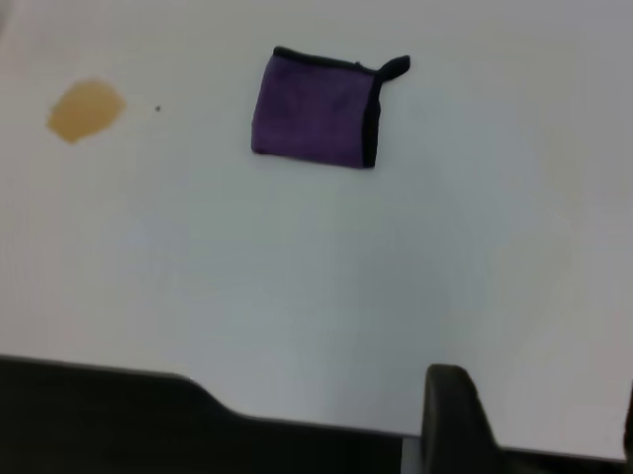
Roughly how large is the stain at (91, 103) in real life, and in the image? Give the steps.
Real size ~ 6.7 cm
Opposite edges: (63, 138), (107, 85)
Size in the image = sqrt((107 - 63)**2 + (138 - 85)**2) = 69 px
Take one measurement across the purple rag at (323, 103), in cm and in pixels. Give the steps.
Real size ~ 11.2 cm
Opposite edges: (260, 94), (379, 112)
Size in the image = sqrt((379 - 260)**2 + (112 - 94)**2) = 120 px
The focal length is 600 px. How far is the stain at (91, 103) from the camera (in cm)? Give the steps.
Distance from the camera = focal length * real size / size in the image = 600 * 6.7 / 69 = 58.3 cm
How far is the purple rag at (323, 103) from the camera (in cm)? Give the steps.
Distance from the camera = focal length * real size / size in the image = 600 * 11.2 / 120 = 56.0 cm
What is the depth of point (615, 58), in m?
0.608
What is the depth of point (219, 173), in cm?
53.8
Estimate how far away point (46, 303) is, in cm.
48.2
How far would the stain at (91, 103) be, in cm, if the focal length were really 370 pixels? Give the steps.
Distance from the camera = focal length * real size / size in the image = 370 * 6.7 / 69 = 35.9 cm
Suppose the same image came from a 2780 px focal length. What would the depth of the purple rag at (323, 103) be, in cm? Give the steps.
Distance from the camera = focal length * real size / size in the image = 2780 * 11.2 / 120 = 259.5 cm
